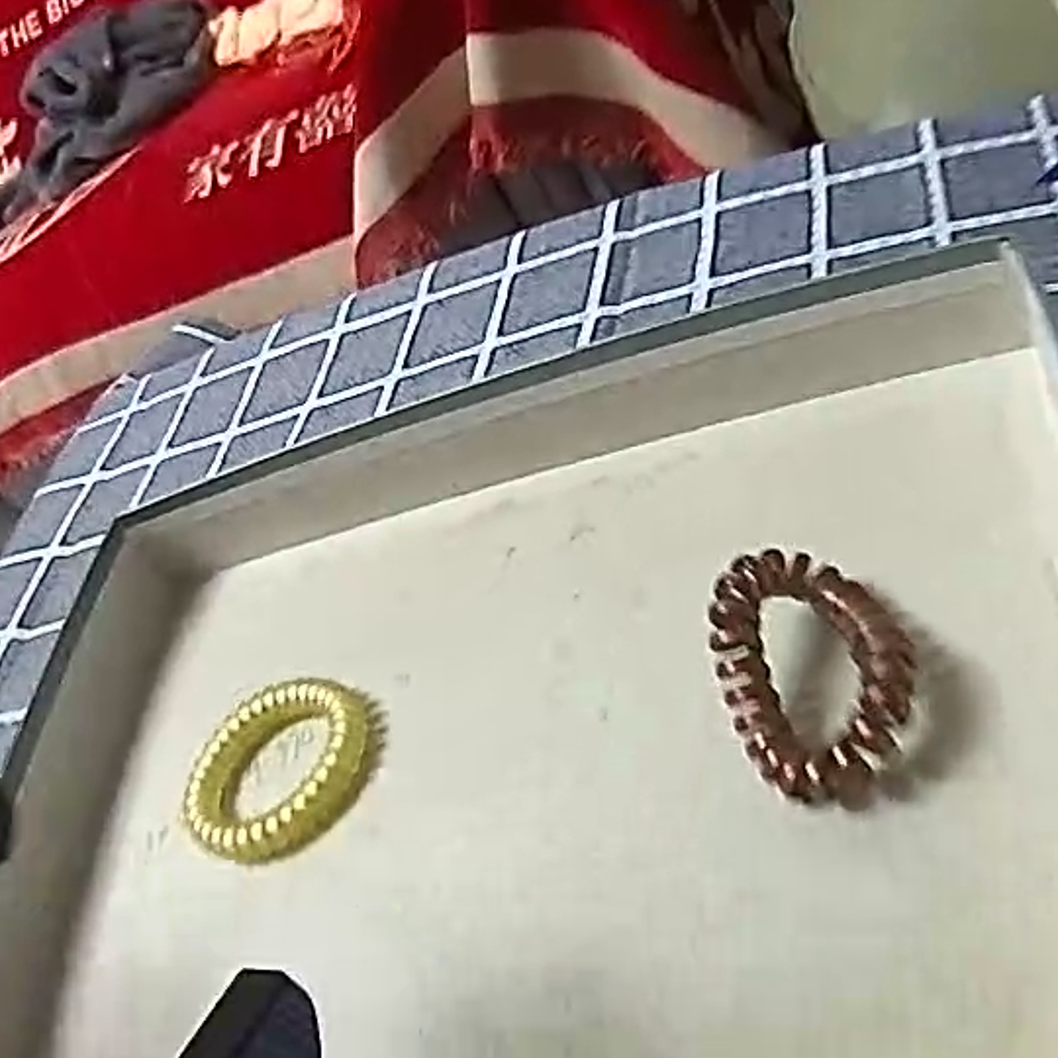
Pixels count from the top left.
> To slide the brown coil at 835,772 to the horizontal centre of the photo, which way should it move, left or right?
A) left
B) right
A
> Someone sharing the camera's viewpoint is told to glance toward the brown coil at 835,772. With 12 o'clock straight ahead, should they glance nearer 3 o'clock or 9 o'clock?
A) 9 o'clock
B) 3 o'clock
B
